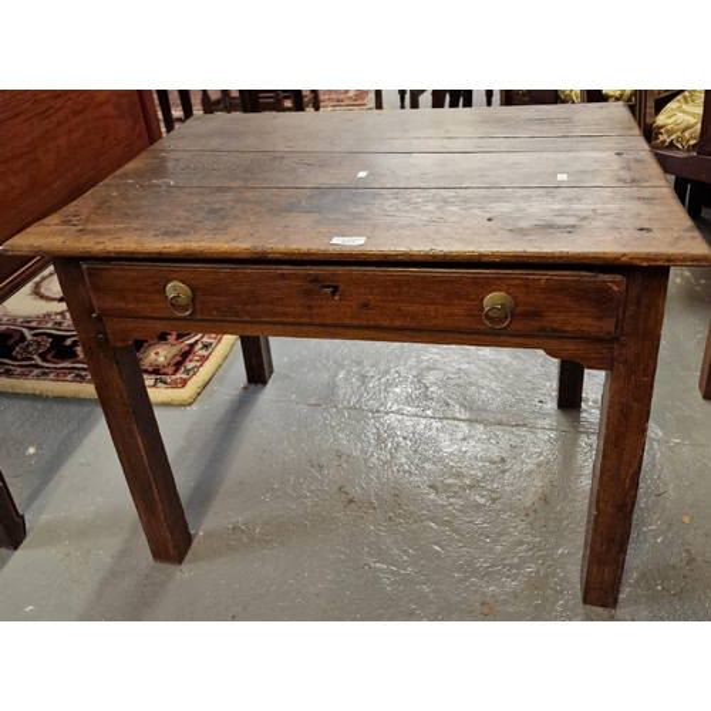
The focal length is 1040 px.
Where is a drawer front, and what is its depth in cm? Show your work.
Pixel: (366, 296)
Opposite edges: (88, 283), (617, 305)
Size in the image = sqrt((617 - 88)**2 + (305 - 283)**2) = 529 px
True size ~ 78.9 cm
Depth = focal length * true size / size in the image = 1040 * 78.9 / 529 = 155.1 cm
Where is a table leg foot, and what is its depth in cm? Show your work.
Pixel: (622, 435)
Opposite edges: (596, 603), (650, 270)
Size in the image = sqrt((650 - 596)**2 + (603 - 270)**2) = 337 px
True size ~ 51.5 cm
Depth = focal length * true size / size in the image = 1040 * 51.5 / 337 = 158.9 cm
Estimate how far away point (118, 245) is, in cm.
157.2
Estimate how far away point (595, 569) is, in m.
1.75
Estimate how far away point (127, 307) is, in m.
1.64
